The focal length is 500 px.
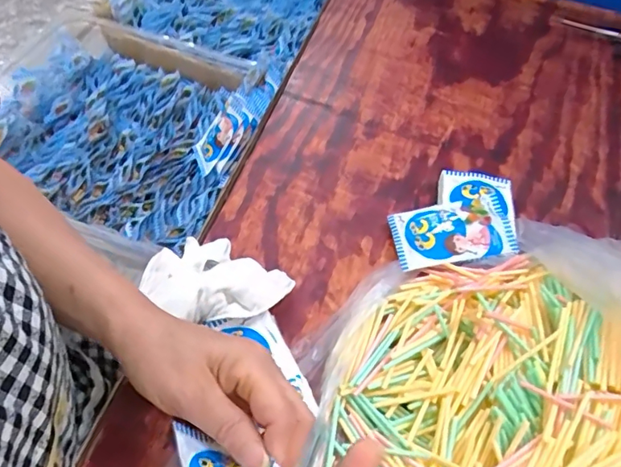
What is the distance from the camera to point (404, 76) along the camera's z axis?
1.998ft

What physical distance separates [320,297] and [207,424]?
183 millimetres

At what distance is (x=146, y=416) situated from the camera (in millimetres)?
376

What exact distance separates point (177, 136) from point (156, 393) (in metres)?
0.517

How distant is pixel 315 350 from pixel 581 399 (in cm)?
19.5

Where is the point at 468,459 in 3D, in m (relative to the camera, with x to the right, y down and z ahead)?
(0.108, 0.155, 0.343)

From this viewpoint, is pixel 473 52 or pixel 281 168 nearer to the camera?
pixel 281 168

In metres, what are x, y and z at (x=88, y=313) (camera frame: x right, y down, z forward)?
(-0.141, 0.051, 0.318)

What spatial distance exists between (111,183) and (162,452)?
0.402 metres

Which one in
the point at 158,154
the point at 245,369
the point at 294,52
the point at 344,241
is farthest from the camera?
the point at 294,52

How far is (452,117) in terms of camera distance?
58.4 centimetres

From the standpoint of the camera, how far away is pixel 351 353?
404 mm

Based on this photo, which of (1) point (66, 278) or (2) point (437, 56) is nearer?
(1) point (66, 278)

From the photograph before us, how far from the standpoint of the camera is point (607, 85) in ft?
2.129

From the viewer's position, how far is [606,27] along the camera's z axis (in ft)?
2.385

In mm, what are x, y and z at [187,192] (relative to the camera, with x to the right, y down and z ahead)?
(-166, -56, 672)

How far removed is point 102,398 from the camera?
39.0cm

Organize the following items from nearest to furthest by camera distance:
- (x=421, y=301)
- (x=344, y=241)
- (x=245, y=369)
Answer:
(x=245, y=369) < (x=421, y=301) < (x=344, y=241)

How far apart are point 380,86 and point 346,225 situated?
209 mm

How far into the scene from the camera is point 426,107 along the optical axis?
59.2 centimetres

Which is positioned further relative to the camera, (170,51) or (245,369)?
(170,51)

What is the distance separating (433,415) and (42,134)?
2.036ft

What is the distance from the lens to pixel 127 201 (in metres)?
0.650
